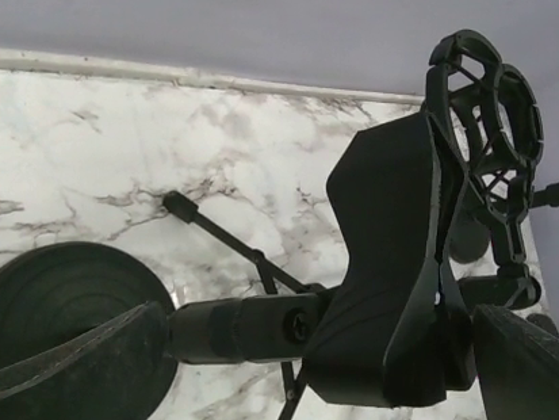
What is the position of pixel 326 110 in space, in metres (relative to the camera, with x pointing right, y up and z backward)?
(0.043, 0.088, -0.478)

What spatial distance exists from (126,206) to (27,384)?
0.244 metres

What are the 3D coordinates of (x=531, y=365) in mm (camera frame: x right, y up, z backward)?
(50, -31, -98)

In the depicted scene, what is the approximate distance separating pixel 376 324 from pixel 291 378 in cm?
23.7

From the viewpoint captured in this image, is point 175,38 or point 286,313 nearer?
point 286,313

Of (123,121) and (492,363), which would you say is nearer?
(492,363)

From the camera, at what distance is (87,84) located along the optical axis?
1.093 ft

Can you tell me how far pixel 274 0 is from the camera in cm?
32.7

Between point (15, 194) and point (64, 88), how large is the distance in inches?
2.74

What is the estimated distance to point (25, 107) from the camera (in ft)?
1.003

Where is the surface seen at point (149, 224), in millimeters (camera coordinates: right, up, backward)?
(-79, -9, -338)

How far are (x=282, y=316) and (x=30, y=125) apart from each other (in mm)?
207

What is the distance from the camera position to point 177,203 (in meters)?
0.341

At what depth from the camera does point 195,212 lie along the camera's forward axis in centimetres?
34.3

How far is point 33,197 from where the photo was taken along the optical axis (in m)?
0.297

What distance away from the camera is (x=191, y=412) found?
12.86 inches

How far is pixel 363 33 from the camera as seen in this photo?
402 millimetres

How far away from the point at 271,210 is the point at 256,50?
0.115 meters

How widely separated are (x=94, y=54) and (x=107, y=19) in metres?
0.039

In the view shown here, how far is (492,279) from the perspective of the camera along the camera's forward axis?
0.246m

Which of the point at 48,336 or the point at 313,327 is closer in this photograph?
the point at 313,327

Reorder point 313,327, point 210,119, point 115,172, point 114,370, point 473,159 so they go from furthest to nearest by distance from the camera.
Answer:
point 210,119
point 115,172
point 473,159
point 313,327
point 114,370

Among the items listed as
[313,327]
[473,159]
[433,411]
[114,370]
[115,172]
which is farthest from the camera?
[433,411]
